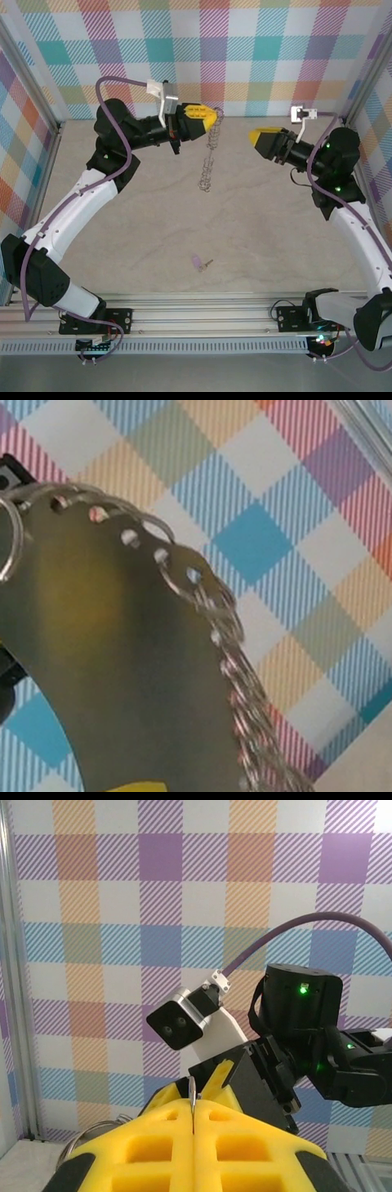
Between the surface at 356,791 and the surface at 16,423, the distance is 24.3 in.
The distance between the camera and the surface at 356,791 comes out to 29.0 in.
The range from the camera to the surface at 282,729 is 34.4 in.
The surface at 371,541 sits 34.8 in from the camera.
The estimated depth of the surface at 117,425 from the camera is 31.4 in.
Seen from the camera, the surface at 16,423 lies at a depth of 30.5 in.
